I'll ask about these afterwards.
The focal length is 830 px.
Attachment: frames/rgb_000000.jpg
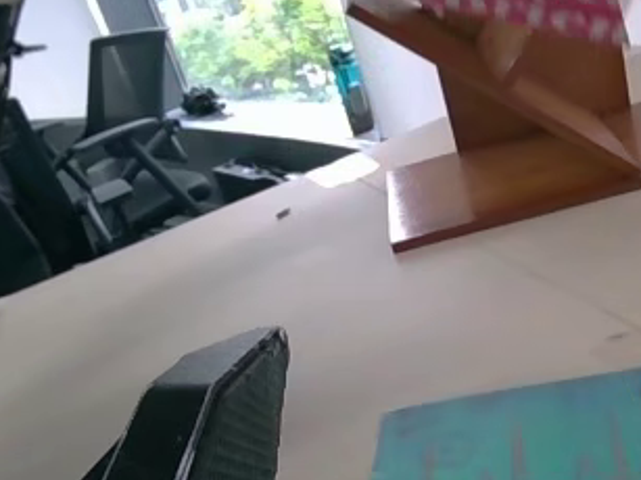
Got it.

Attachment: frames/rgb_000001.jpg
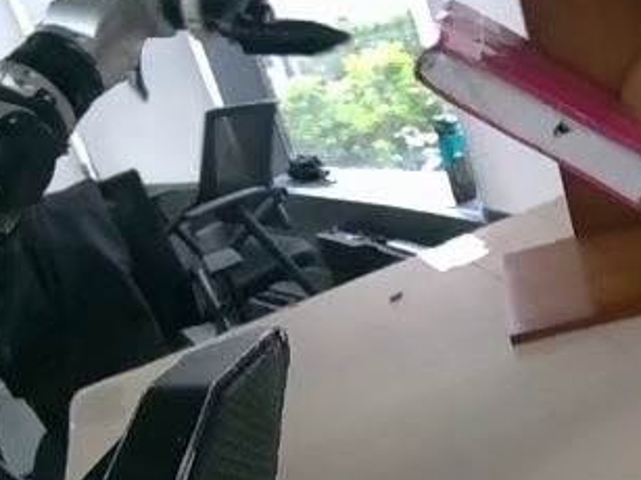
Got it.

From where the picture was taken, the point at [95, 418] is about 76.8 cm away.
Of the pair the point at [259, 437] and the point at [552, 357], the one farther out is the point at [552, 357].
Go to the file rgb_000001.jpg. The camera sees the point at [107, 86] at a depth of 56.7 cm.
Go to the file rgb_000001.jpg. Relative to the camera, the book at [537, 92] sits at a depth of 47.8 cm.
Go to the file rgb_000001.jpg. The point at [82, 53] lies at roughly 54.6 cm from the camera.
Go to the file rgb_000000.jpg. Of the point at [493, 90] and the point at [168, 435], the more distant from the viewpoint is the point at [493, 90].
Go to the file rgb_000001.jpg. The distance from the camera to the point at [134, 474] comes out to 7.0 cm.
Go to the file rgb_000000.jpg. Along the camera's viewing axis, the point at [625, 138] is 62.6 cm out.
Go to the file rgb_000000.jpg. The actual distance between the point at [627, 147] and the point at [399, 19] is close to 20.0 cm.
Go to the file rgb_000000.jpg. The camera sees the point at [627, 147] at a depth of 60.8 cm.
